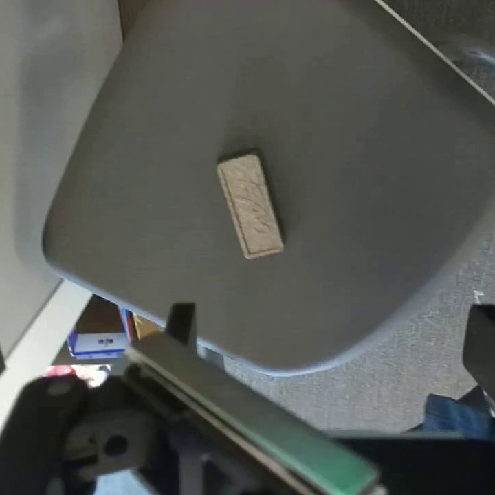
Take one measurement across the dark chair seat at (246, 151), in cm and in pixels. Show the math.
Physical span ≈ 46.7 cm
Edges: (104, 83), (466, 256)
Apparent span = √((466 - 104)² + (256 - 83)²) = 401 px
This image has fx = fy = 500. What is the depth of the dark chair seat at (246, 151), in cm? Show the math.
Depth = focal length · physical span / apparent span = 500 · 46.7 / 401 = 58.2 cm
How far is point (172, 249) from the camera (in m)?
0.64
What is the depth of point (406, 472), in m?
0.08
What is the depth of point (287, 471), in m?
0.07
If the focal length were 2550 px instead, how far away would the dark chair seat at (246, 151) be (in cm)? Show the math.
Depth = focal length · physical span / apparent span = 2550 · 46.7 / 401 = 297.0 cm
